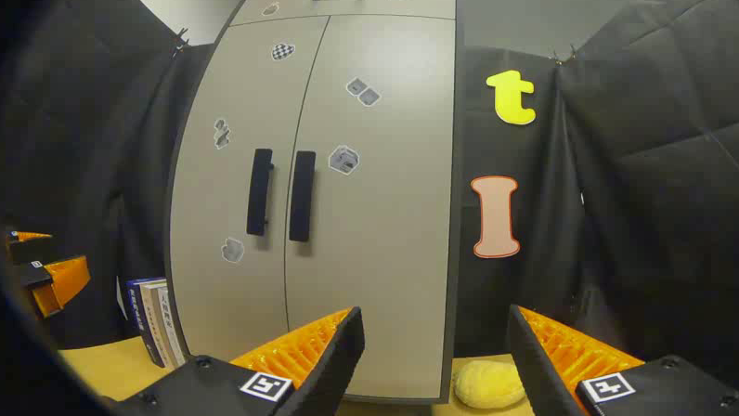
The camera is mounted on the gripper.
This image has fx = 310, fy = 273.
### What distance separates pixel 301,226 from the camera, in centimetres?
about 41.1 cm

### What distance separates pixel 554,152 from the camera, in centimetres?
about 86.1 cm

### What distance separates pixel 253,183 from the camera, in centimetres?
about 40.6 cm

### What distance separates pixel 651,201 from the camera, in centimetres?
about 45.5 cm

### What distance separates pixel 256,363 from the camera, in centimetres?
about 9.4 cm

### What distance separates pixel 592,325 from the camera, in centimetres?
about 65.1 cm

